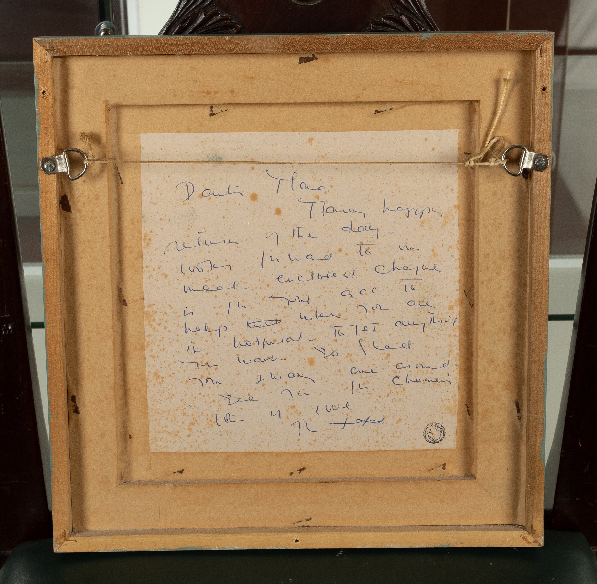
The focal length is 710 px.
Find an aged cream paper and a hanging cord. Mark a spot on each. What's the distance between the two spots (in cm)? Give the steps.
Aged cream paper: at (301, 292), depth ≈ 54.2 cm
Hanging cord: at (468, 160), depth ≈ 52.7 cm
Offset across the image ≈ 15.7 cm
Depth offset = 54.2 - 52.7 = 1.5 cm
Straight-line distance = √(offset across the image² + depth offset²) = √(15.7² + 1.5²) = 15.8 cm
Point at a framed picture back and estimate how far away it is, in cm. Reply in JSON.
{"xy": [295, 290], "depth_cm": 54.2}
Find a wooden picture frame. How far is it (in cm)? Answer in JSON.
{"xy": [98, 293], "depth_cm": 54.0}
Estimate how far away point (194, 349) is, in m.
0.55
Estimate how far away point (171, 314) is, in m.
0.54
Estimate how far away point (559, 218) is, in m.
0.65
